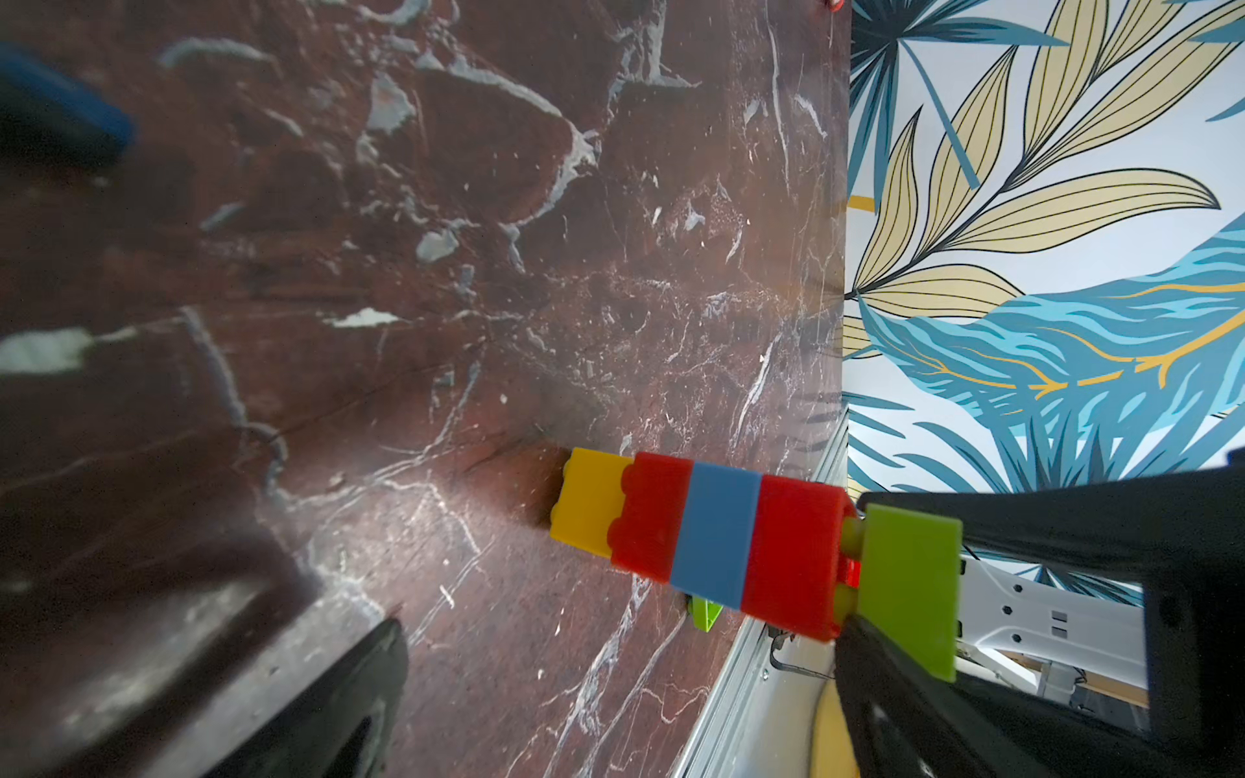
(1) With the gripper fingers opening to 0.8 cm, is the blue brick at pixel column 720, row 511 too wide to fit between them?
[A] No
[B] Yes
Solution: [B]
(2) To bring the marble at pixel column 456, row 238 to the blue brick at pixel column 720, row 511, is the motion to the right or to the left in the image?
[A] left
[B] right
Solution: [B]
(3) Against the marble at pixel column 456, row 238, is the small yellow plastic brick at pixel column 585, row 511 down or up in the picture?
[A] up
[B] down
Solution: [B]
(4) As seen in the frame, should the oblong red plastic brick at pixel column 642, row 536 be carried up or down to reach the marble at pixel column 456, row 238?
[A] up
[B] down
Solution: [A]
(5) To reach the marble at pixel column 456, row 238, which vertical direction in the picture must the blue brick at pixel column 720, row 511 travel?
[A] down
[B] up
Solution: [B]
